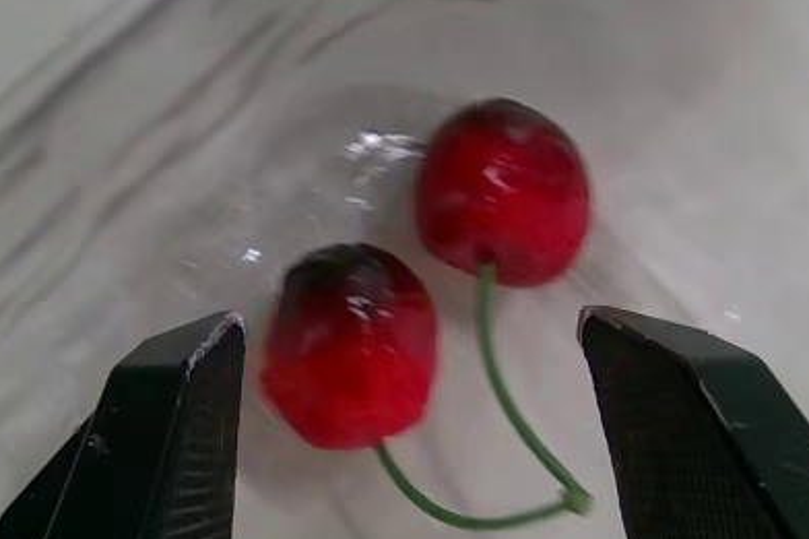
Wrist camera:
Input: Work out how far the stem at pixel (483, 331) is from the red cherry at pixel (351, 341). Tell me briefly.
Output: Around 0.038 m.
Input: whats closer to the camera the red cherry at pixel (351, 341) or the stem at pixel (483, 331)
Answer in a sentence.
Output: The red cherry is in front.
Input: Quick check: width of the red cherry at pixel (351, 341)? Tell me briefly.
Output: Maybe 0.025 m.
